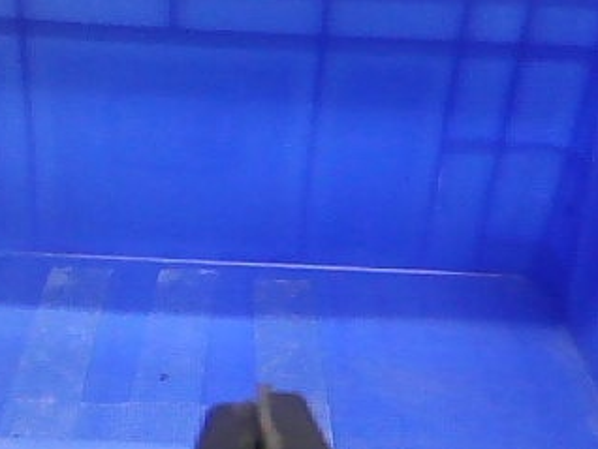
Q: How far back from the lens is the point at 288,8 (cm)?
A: 41.7
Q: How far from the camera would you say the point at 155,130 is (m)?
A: 0.443
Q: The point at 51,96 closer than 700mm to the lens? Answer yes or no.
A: Yes
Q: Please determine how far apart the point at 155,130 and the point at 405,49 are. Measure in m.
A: 0.124
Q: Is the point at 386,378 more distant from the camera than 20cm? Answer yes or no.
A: Yes
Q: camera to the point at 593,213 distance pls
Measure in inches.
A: 17.4
